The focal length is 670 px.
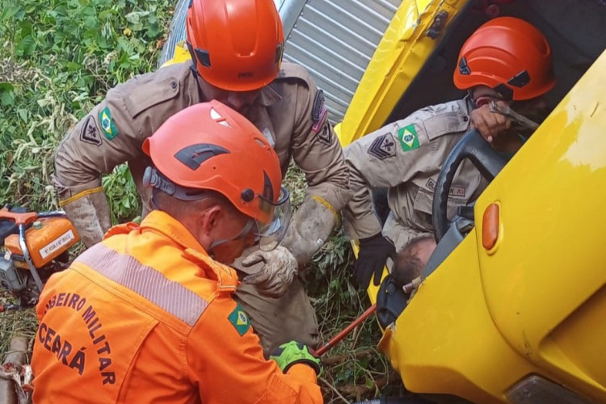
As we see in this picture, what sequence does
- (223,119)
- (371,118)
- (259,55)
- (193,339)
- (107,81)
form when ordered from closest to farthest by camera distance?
(193,339) < (223,119) < (259,55) < (371,118) < (107,81)

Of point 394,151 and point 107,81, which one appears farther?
point 107,81

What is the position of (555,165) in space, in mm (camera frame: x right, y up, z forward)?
(533, 78, 1419)

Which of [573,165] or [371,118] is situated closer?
[573,165]

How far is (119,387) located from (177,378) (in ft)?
0.47

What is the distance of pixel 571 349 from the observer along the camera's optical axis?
1.38 metres

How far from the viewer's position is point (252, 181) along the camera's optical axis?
1.97 metres

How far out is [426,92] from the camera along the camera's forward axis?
350 centimetres

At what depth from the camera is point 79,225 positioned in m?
2.95

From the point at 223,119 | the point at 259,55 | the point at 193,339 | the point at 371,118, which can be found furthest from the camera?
the point at 371,118

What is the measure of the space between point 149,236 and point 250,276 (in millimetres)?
973

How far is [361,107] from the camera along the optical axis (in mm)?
3244

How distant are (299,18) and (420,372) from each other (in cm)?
257

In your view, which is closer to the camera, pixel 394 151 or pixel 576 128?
pixel 576 128

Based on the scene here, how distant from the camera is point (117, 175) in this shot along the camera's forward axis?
434 cm

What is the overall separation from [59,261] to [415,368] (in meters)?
2.28

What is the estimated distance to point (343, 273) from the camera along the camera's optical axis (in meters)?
3.62

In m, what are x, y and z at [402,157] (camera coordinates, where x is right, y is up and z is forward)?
(0.45, 0.20, 3.02)

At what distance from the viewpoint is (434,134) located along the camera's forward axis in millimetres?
2986

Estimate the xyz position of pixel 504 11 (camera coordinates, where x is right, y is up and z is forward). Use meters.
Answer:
(0.98, 0.92, 3.26)

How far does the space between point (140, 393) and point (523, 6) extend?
8.44 ft

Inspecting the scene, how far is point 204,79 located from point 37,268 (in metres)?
1.34

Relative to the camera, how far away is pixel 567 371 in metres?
1.38
